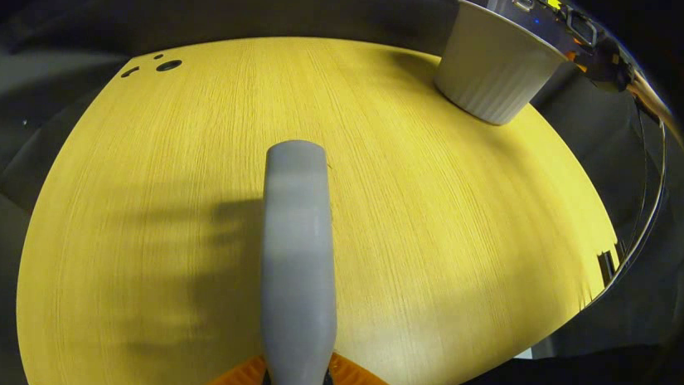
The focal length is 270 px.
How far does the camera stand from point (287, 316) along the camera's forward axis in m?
0.095

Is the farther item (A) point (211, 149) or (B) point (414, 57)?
(B) point (414, 57)

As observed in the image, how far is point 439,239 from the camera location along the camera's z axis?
0.269m

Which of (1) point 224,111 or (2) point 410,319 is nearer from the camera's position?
(2) point 410,319

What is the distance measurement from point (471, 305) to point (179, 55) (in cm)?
71.8

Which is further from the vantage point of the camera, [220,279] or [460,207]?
[460,207]

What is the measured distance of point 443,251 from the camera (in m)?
0.260

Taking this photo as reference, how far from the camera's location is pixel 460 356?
19.4cm

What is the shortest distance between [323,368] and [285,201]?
9.0cm

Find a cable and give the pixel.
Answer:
[655,211]

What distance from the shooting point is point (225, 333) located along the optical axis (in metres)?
0.166

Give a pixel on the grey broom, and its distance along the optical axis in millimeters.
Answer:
(297, 262), 108 millimeters

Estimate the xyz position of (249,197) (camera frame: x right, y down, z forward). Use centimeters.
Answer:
(-9.1, 0.5, 24.9)

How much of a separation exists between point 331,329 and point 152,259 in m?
0.190

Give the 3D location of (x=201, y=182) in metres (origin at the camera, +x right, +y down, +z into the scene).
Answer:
(-0.144, -0.017, 0.249)

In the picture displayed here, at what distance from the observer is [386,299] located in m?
0.217

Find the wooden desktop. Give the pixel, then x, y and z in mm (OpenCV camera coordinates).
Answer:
(434,229), at (101, 42, 275)

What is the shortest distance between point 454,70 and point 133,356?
0.641 metres

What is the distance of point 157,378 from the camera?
4.84 inches

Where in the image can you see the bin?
(492,68)

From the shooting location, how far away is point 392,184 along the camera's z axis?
0.984ft
